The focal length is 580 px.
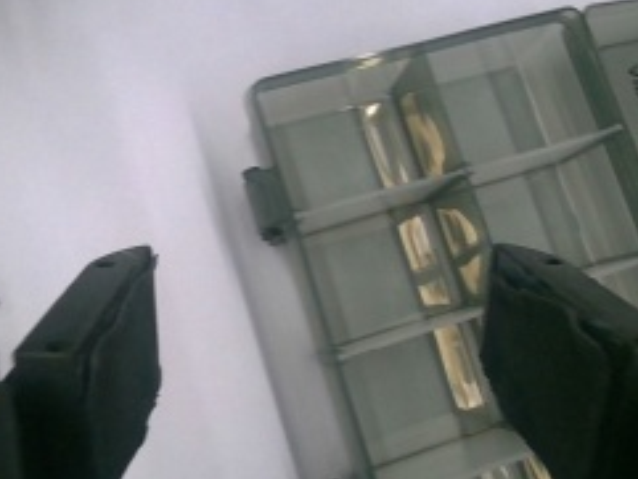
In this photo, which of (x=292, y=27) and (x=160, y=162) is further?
(x=292, y=27)

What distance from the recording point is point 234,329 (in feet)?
0.732

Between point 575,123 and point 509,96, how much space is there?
0.099ft

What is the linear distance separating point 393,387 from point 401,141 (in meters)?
0.101

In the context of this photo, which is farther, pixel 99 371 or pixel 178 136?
pixel 178 136

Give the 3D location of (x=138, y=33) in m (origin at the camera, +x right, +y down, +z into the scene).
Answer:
(-0.075, -0.086, 0.236)

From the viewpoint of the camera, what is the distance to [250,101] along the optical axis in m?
0.200

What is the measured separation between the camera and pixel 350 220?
23.2 centimetres

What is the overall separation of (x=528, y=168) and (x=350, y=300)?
8.9cm

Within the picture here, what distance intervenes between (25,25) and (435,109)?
0.552 ft

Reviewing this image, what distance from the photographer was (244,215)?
0.760 feet

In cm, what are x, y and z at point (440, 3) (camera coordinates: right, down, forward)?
(5.4, -10.5, 26.4)

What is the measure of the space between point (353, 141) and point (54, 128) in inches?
4.79

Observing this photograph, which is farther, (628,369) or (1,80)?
(1,80)

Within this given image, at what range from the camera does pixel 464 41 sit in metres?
0.221

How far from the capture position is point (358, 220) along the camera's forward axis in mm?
237

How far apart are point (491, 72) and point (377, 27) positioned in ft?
0.176

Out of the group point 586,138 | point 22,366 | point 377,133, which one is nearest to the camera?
point 22,366

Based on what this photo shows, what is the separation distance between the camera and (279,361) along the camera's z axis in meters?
0.225

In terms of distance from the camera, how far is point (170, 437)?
21.2cm

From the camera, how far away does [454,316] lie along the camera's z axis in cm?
22.6

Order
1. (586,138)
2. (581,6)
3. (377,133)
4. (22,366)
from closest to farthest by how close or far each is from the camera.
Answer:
1. (22,366)
2. (586,138)
3. (377,133)
4. (581,6)

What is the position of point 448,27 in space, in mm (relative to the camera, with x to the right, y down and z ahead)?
(57, -94, 263)
